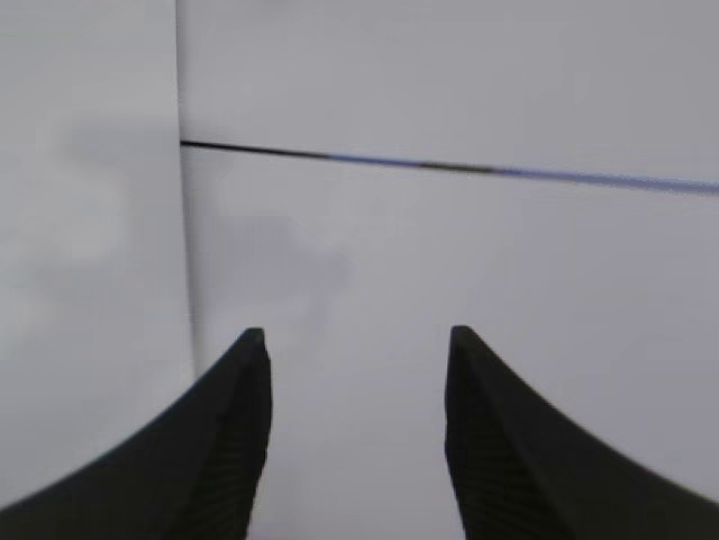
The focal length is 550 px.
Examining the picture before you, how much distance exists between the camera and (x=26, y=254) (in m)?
0.291

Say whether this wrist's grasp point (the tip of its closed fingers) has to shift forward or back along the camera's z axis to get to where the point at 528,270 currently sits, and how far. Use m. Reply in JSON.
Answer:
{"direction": "forward", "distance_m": 0.205}

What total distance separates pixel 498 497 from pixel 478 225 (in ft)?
0.854

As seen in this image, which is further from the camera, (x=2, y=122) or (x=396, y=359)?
(x=396, y=359)

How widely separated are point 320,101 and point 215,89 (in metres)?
0.077

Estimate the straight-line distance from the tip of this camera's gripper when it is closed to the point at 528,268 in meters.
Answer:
0.228

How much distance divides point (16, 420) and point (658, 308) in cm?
35.3

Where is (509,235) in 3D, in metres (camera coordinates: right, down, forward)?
(0.087, -0.008, 0.326)

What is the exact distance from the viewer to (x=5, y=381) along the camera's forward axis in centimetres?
28.8

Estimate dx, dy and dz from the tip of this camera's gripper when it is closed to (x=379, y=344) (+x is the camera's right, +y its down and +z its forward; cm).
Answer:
(1.2, 3.8, 24.4)

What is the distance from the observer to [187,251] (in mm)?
403

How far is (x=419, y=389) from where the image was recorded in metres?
0.362

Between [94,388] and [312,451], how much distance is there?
0.152 metres

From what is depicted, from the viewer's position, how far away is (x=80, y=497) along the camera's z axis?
0.206ft

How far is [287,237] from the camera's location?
0.375 meters

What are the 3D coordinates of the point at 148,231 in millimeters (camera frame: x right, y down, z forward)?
(-139, -12, 360)

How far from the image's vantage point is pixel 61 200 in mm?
305

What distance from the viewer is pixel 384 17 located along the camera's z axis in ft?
1.089

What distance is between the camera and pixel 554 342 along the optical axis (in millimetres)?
328

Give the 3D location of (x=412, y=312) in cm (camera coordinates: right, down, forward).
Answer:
(3.3, 4.0, 35.4)

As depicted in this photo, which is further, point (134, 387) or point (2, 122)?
point (134, 387)

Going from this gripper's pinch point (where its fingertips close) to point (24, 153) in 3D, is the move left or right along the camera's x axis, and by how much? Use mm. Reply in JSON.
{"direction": "left", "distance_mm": 172}

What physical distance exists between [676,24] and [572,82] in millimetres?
56

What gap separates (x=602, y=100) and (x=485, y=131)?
0.064m
